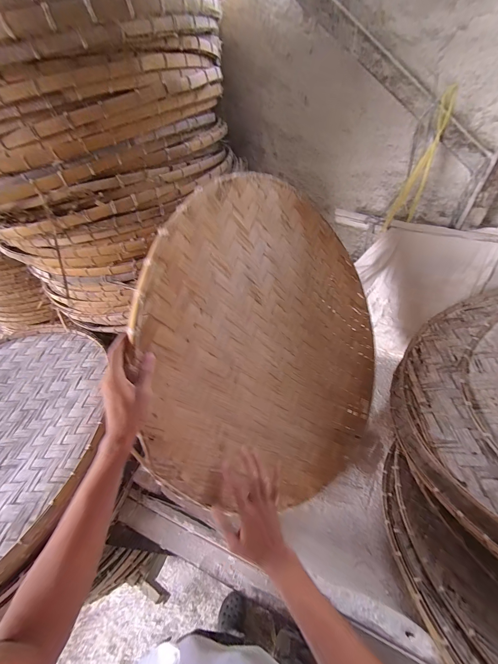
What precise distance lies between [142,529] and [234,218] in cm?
74.4

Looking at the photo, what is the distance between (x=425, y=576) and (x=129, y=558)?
0.78m

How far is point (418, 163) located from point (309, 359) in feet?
2.23

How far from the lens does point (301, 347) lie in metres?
0.68

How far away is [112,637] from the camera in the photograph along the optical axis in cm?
99.0

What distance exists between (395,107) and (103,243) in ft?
3.03

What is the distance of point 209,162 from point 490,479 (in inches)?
36.20

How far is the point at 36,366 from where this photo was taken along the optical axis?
0.77 meters

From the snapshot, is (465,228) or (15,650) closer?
(15,650)

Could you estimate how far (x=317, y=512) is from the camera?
63.0cm

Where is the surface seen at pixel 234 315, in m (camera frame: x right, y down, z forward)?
(-0.030, -0.033, 0.525)

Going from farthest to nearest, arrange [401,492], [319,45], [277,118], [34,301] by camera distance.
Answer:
[34,301] > [277,118] > [319,45] > [401,492]

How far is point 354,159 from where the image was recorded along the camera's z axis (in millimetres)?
908

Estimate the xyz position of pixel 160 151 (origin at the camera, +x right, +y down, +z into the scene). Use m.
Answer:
(-0.197, -0.398, 0.578)

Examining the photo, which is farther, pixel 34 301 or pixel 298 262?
pixel 34 301

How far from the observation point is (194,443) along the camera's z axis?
0.46 m

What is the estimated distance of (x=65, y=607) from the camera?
0.30 meters

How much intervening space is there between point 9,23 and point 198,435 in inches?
26.01

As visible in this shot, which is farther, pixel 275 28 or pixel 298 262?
pixel 275 28

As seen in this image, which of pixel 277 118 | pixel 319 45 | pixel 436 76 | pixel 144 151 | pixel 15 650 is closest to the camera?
pixel 15 650

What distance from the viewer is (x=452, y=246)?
835mm

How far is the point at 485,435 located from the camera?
51.9 centimetres

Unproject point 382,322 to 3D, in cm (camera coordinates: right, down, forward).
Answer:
(48.5, -3.4, 95.4)
